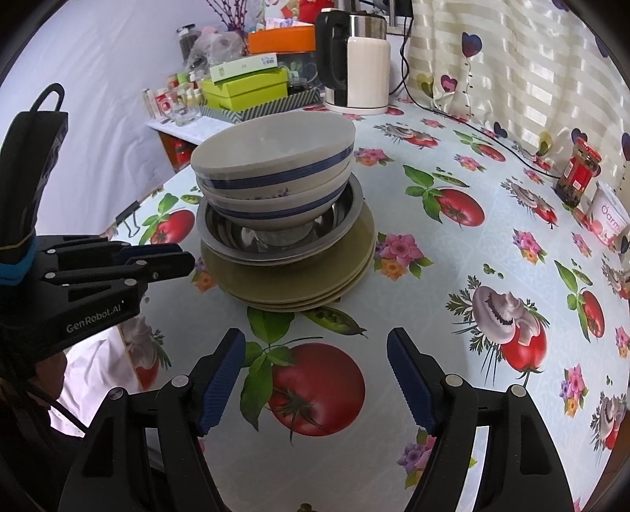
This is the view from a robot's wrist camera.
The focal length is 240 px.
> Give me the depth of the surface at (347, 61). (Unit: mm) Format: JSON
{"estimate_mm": 335}
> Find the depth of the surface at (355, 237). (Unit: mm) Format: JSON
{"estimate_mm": 186}
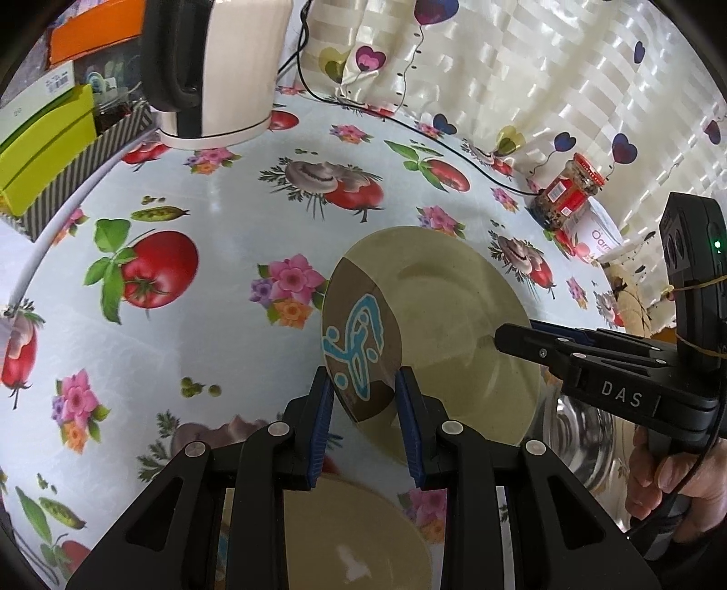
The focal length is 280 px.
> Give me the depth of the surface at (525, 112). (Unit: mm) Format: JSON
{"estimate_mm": 330}
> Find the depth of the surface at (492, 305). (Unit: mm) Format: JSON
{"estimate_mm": 184}
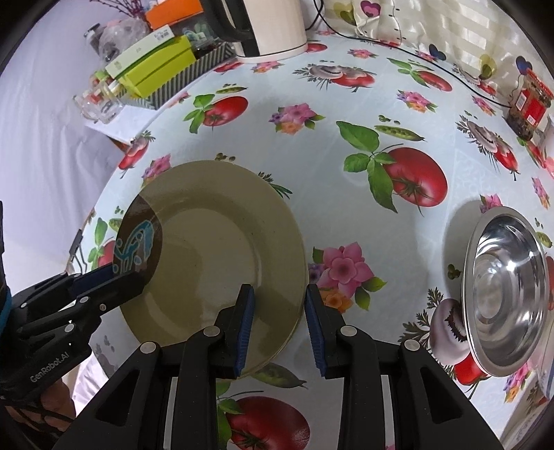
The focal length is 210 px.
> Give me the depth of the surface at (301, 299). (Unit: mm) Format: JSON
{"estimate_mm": 112}
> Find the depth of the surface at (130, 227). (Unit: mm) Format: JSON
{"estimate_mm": 138}
